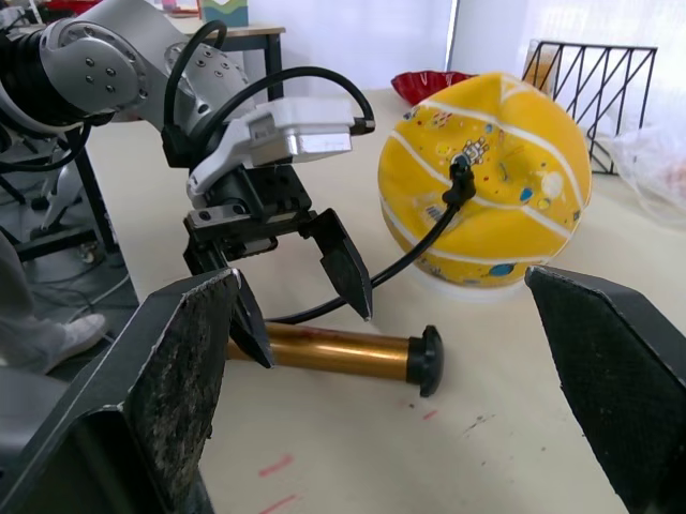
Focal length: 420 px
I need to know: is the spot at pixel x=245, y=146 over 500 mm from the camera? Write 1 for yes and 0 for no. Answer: 0
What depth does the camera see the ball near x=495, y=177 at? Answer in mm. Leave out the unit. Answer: 326
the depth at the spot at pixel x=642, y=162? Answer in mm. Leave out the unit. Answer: 525
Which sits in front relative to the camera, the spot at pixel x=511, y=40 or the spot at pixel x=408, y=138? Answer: spot at pixel x=408, y=138
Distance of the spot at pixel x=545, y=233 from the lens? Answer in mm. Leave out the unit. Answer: 301
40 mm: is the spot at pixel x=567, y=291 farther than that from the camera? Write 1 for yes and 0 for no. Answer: 1
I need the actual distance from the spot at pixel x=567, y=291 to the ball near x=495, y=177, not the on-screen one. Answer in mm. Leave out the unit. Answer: 259
